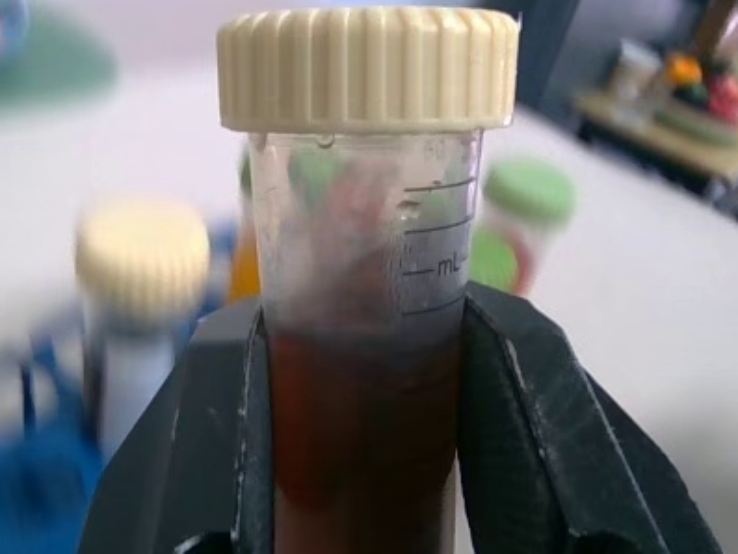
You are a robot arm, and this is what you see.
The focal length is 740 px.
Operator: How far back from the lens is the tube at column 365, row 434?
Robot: Around 85 mm.
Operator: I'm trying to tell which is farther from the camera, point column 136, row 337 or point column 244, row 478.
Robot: Point column 136, row 337, by depth.
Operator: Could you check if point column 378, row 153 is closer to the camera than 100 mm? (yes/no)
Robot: Yes
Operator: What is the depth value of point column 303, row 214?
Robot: About 80 mm from the camera.
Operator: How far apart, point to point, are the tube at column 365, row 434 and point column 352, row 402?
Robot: The distance is about 4 mm.
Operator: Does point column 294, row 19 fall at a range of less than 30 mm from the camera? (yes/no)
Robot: No
